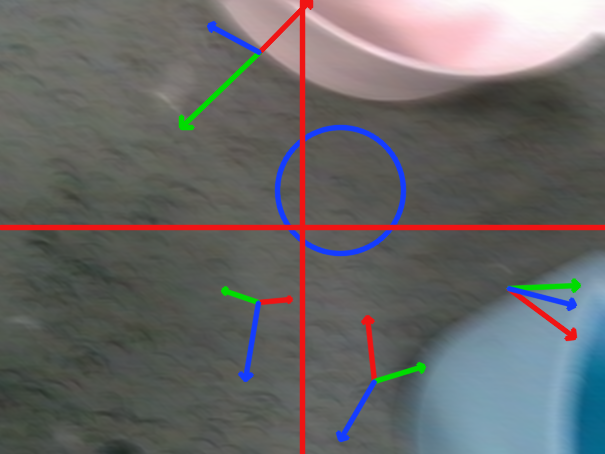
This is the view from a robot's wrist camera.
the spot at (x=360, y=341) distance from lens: 7.0 inches
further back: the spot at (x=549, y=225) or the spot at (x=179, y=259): the spot at (x=549, y=225)
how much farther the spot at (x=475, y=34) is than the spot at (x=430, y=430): 1.6 inches
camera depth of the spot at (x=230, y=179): 7.1 inches
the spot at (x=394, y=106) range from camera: 7.8 inches
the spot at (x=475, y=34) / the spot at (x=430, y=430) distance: 4.1 inches
